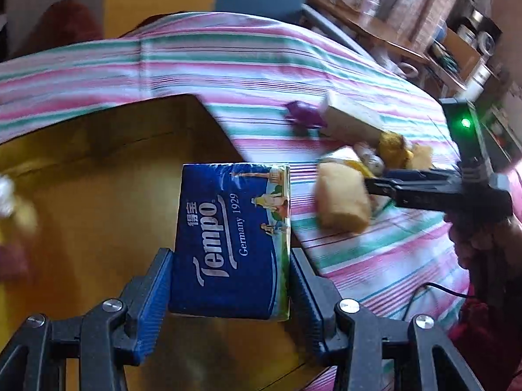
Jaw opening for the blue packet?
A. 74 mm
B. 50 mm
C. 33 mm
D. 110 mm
B.

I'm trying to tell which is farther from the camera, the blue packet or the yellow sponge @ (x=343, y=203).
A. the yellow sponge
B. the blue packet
A.

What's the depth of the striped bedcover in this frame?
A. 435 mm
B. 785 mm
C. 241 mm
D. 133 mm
A.

